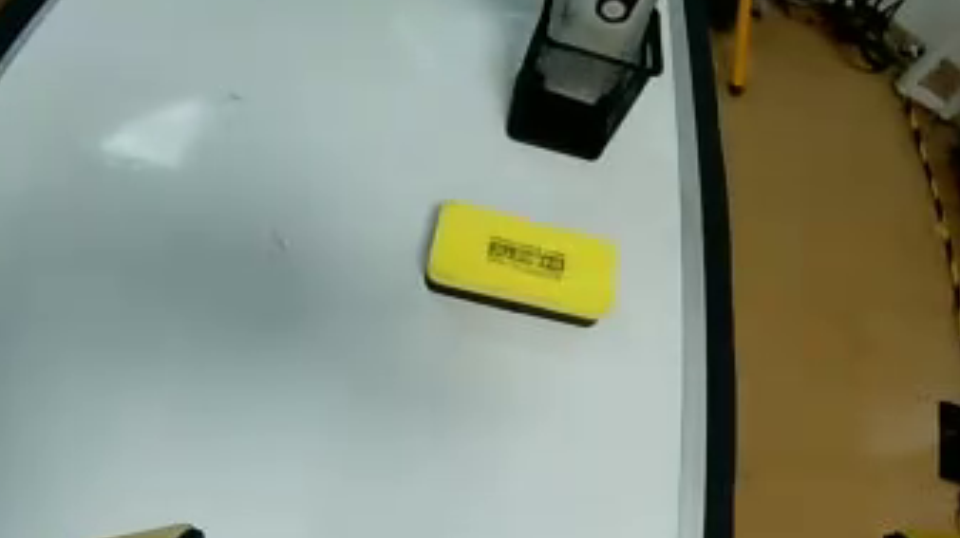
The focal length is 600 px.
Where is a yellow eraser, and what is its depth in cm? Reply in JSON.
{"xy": [488, 254], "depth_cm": 34.2}
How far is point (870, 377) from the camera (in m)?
1.441
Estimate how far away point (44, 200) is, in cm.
29.2
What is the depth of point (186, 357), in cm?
28.9
